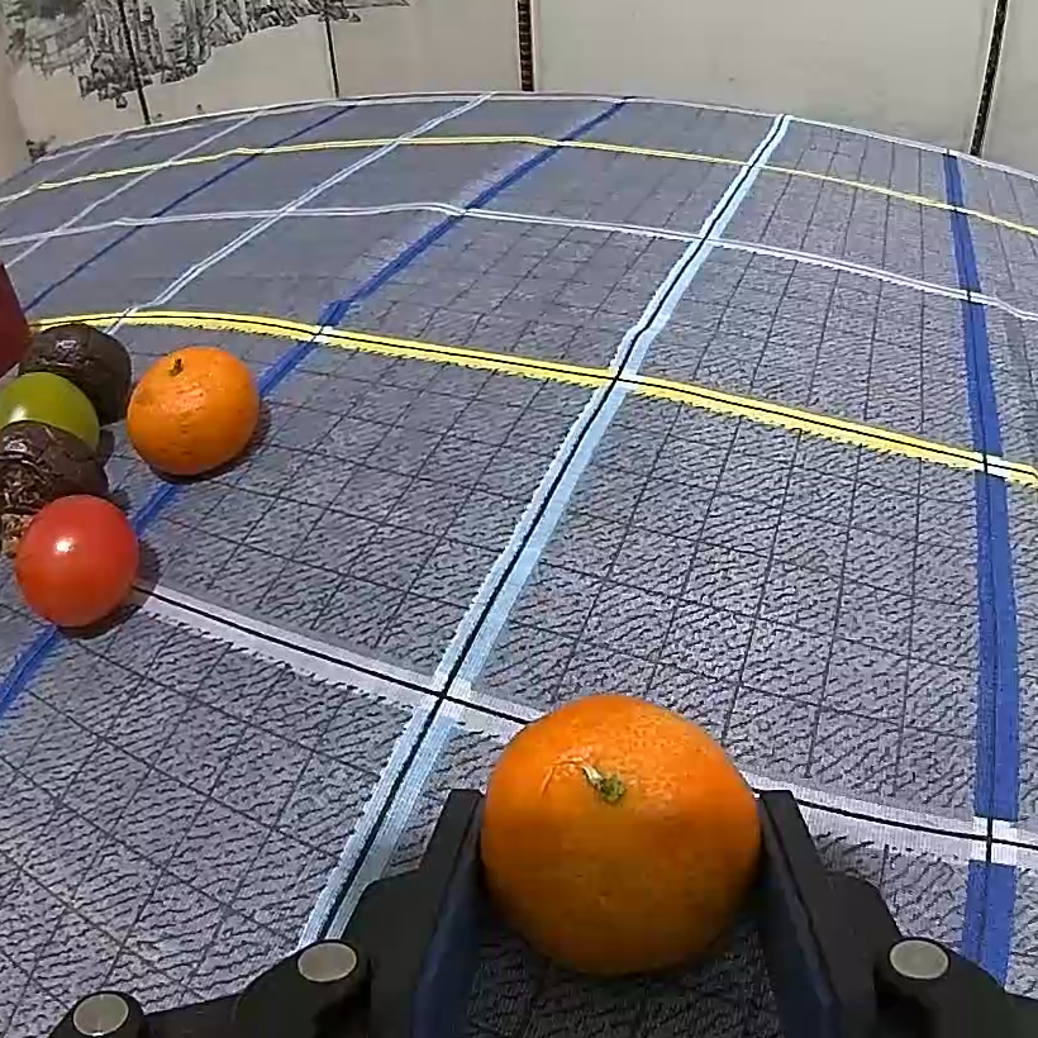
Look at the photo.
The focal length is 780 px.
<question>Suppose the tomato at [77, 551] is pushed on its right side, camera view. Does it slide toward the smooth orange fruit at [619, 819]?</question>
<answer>no</answer>
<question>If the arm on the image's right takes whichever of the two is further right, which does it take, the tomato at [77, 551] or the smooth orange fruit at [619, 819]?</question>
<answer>the smooth orange fruit</answer>
